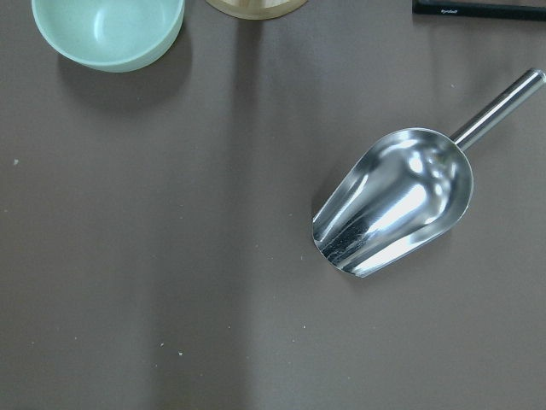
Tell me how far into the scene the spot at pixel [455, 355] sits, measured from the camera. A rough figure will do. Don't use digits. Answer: Thirty-six centimetres
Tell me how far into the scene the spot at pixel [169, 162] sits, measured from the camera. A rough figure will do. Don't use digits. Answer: Thirty-eight centimetres
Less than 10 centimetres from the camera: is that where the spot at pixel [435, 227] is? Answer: No
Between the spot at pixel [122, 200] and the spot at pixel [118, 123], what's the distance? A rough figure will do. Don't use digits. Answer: Eight centimetres
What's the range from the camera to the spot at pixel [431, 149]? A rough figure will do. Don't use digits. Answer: Thirty-five centimetres
